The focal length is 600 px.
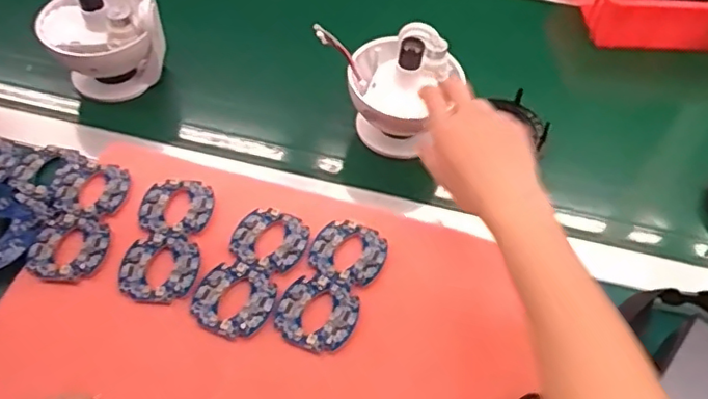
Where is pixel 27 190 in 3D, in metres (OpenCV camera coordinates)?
(-0.308, -0.008, 0.569)

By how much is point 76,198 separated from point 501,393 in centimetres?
40.8

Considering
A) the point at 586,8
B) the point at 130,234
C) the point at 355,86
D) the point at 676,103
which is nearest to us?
the point at 130,234

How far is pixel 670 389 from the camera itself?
0.438m

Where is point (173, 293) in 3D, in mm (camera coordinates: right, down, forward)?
(-151, 79, 507)

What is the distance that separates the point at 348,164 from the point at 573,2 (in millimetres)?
435

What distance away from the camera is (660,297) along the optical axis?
1.710ft

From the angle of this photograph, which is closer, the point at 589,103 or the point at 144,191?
the point at 144,191

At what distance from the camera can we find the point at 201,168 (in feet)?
1.933

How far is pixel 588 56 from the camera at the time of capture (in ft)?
3.036

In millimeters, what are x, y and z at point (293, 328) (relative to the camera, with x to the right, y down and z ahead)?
(-50, 105, 492)

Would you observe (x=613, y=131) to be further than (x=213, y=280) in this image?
Yes

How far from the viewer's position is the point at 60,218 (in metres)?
0.541

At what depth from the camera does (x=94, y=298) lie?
502 mm

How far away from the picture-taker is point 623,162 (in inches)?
40.51

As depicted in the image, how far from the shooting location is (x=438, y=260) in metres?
0.533

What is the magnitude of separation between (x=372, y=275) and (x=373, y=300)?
0.084 ft

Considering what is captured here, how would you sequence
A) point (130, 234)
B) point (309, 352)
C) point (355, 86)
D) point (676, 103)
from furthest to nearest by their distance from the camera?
1. point (676, 103)
2. point (355, 86)
3. point (130, 234)
4. point (309, 352)

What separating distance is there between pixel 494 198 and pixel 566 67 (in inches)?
22.46

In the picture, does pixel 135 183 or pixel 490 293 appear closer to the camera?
pixel 490 293

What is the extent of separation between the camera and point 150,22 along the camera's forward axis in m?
0.637

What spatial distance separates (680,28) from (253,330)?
0.631m

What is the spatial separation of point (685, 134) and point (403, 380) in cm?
72.2
